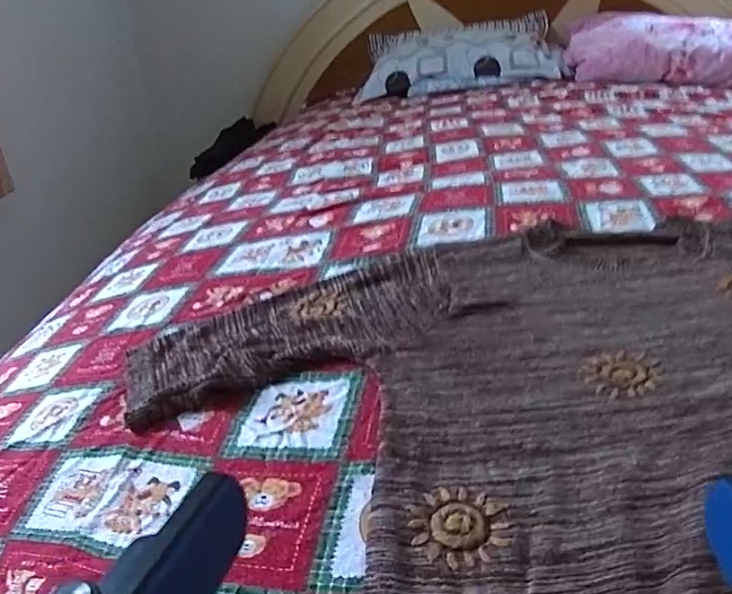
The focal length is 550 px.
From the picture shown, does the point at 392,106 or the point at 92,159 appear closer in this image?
the point at 392,106

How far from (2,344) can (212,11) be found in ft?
4.493

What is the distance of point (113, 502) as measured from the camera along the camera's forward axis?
13.04 inches

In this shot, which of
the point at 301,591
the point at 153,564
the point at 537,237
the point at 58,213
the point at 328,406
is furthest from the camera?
the point at 58,213

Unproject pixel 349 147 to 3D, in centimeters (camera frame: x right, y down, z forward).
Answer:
(-3.9, -30.1, 109.2)

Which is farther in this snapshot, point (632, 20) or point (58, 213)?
point (58, 213)

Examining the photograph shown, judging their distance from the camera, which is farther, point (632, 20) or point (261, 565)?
point (632, 20)

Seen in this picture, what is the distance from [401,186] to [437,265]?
1.001 feet

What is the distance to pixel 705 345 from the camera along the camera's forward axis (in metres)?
0.331

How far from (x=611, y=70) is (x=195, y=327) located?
1307 millimetres

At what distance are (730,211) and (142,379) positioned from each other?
626 mm

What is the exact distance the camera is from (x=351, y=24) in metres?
1.755

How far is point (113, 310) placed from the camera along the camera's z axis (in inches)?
24.28

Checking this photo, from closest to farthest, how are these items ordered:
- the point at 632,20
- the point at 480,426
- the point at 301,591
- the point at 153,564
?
the point at 153,564, the point at 301,591, the point at 480,426, the point at 632,20

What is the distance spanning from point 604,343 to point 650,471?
129mm

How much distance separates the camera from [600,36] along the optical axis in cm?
135.2

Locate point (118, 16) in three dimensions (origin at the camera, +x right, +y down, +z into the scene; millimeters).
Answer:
(-1002, -1062, 1774)

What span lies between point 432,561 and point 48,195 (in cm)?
167.0

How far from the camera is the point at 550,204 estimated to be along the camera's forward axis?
605mm

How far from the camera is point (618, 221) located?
540 mm

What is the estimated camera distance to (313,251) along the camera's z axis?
25.11 inches

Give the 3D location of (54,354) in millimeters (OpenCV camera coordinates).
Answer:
(-361, 60, 557)

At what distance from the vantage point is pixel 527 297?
1.443ft
